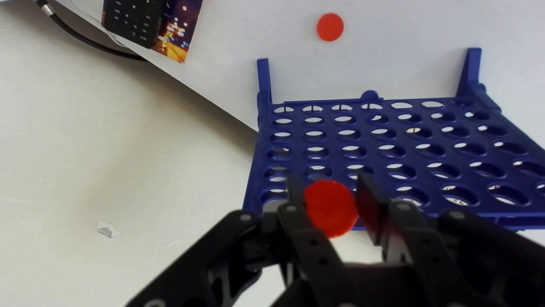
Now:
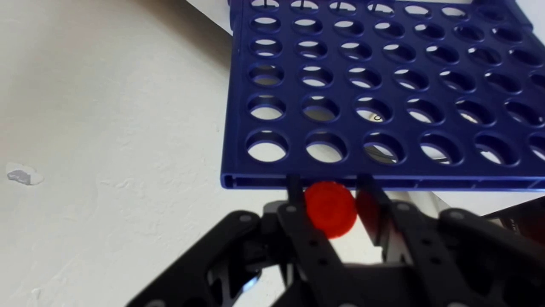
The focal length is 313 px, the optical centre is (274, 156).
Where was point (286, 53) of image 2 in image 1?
[295, 139]
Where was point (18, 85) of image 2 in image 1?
[115, 171]
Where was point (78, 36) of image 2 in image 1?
[157, 141]
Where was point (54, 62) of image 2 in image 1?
[139, 157]
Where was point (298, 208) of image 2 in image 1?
on the gripper
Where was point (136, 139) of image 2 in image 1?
[187, 212]
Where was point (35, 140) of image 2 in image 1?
[119, 207]
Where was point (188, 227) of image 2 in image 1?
hidden
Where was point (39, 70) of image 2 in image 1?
[130, 162]
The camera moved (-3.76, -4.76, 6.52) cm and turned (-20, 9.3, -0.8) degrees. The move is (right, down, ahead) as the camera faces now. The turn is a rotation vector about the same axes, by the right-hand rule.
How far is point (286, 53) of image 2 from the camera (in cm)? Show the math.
In image 1: (295, 139)
Lens distortion: small
Corrected for the turn = (295, 139) rotated by (20, -9.3, 0.8) degrees = (244, 22)
Shift in x = 244 - 286 = -42 px
Pixels from centre = 244 - 274 = -30 px
Depth = (focal length * move right - pixels from centre * move ahead) / shift = (313 * (-3.76) - (-30) * 6.52) / (-42) = (-1176.88 - (-195.6)) / (-42) = -981.28 / (-42) = 23.4 cm
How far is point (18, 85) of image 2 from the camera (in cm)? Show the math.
In image 1: (115, 171)
Lens distortion: small
Corrected for the turn = (115, 171) rotated by (20, -9.3, 0.8) degrees = (34, 51)
Shift in y = 51 - 85 = -34 px
Pixels from centre = 51 - 156 = -105 px
Depth = (focal length * move down - pixels from centre * move ahead) / shift = (313 * (-4.76) - (-105) * 6.52) / (-34) = (-1489.88 - (-684.6)) / (-34) = -805.28 / (-34) = 23.7 cm
